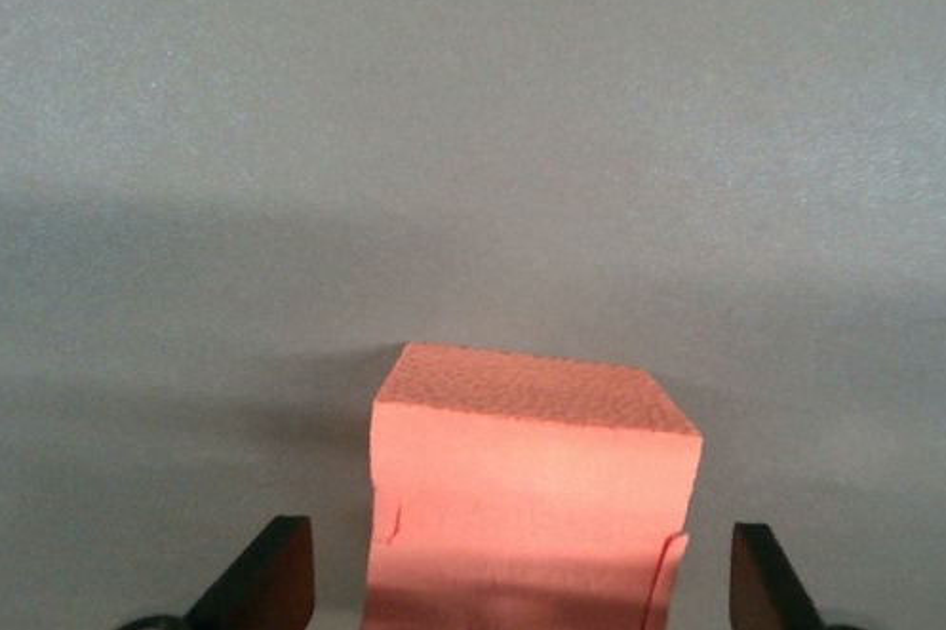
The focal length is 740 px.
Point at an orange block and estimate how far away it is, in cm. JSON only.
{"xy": [535, 478], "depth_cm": 13.1}
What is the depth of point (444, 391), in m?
0.140
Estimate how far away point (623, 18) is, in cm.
17.6
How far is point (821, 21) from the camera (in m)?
0.180
